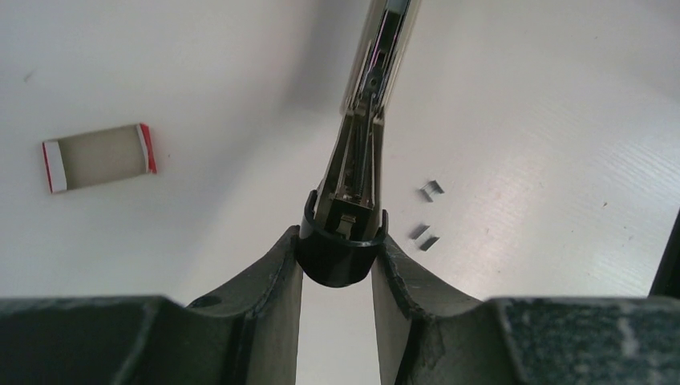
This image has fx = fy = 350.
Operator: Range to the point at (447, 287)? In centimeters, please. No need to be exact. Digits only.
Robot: 9
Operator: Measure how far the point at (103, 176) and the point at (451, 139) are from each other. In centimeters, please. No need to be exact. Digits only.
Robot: 27
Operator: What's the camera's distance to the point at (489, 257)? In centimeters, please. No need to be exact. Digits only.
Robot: 28
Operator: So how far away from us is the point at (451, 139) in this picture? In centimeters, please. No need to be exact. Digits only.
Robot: 29
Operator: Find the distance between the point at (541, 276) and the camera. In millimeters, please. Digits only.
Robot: 289
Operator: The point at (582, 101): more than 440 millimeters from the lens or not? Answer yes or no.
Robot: no
